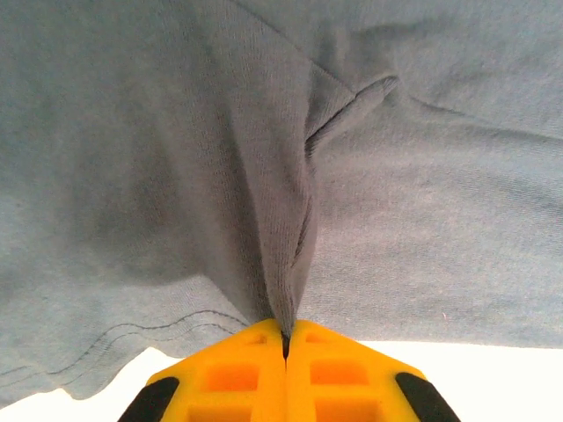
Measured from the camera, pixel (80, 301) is 11.9 cm away.
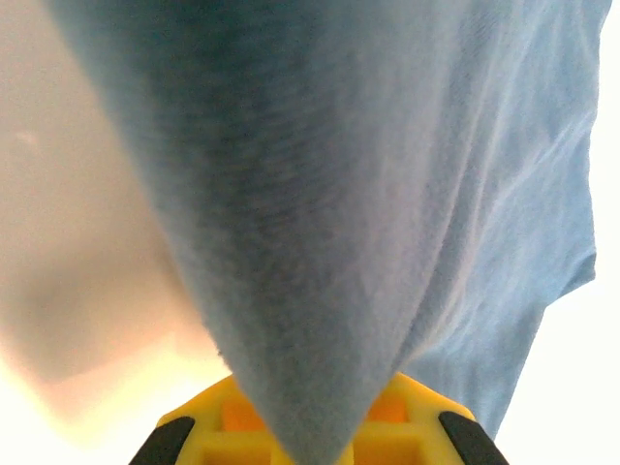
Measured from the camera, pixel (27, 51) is 6.3 cm away.
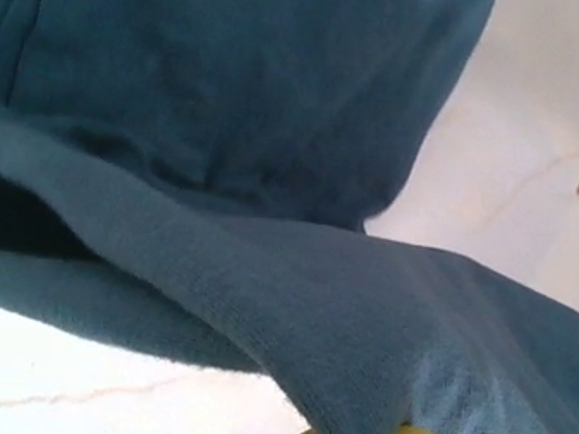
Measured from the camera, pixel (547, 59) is 41.4 cm away.
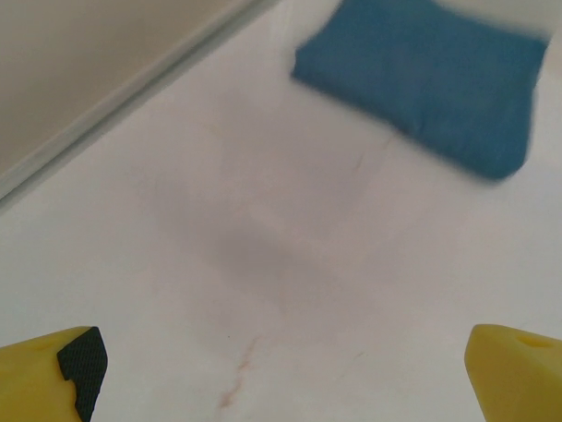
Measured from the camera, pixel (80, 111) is 30.7 cm away.
